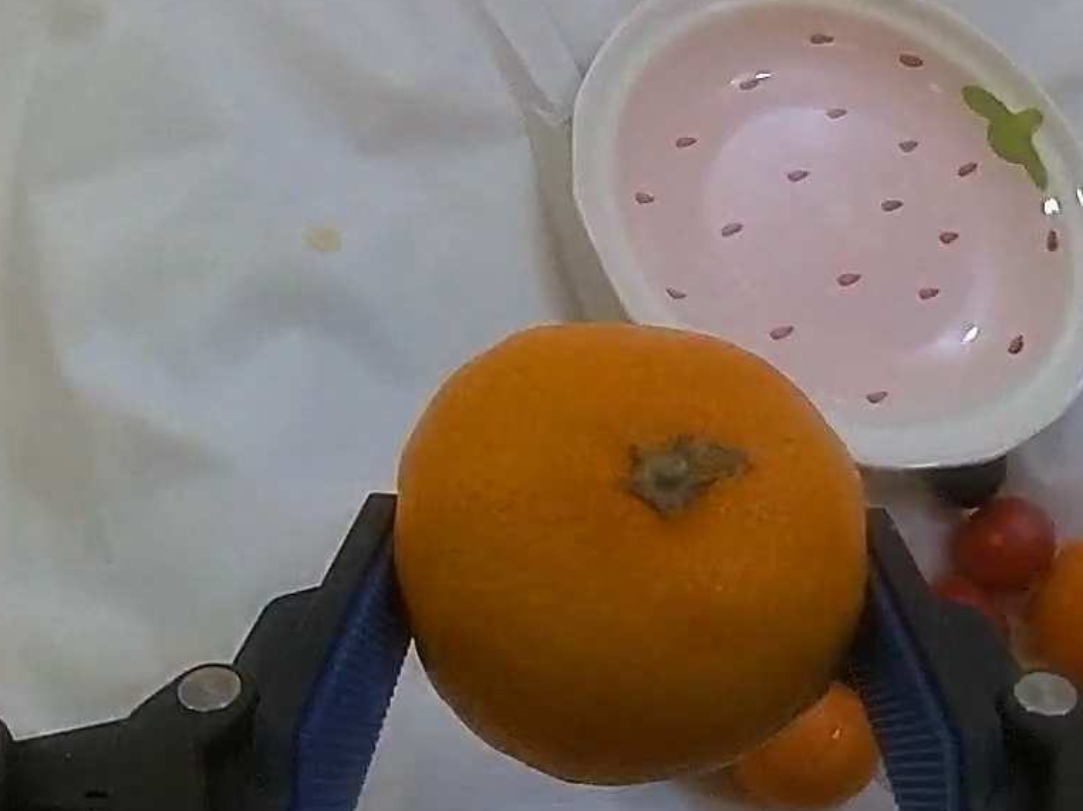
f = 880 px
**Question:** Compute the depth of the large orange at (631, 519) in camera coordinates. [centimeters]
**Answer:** 8.5 centimeters

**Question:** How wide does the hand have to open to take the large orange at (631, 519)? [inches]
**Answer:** 2.1 inches

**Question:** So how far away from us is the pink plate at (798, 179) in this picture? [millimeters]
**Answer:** 308 millimeters

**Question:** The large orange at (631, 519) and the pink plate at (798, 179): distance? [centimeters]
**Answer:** 24.0 centimeters

